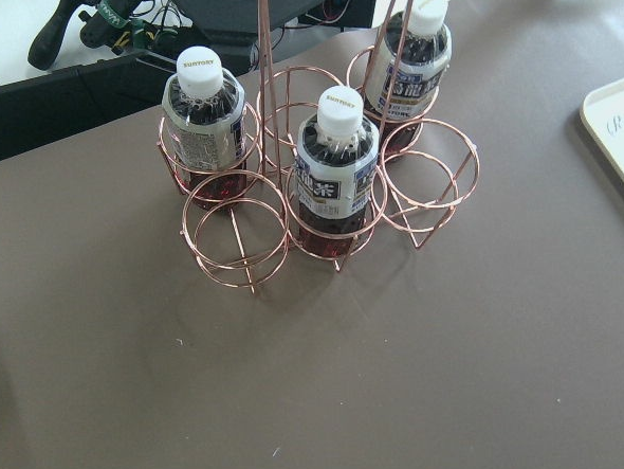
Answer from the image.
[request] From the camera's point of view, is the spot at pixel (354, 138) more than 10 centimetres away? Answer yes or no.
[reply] yes
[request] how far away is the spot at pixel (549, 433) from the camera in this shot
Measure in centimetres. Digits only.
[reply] 46.0
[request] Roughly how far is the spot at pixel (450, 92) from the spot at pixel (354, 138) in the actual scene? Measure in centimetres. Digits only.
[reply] 28.6
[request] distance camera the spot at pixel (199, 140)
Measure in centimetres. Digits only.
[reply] 38.6
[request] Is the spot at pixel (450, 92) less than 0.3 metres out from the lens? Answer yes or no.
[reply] no
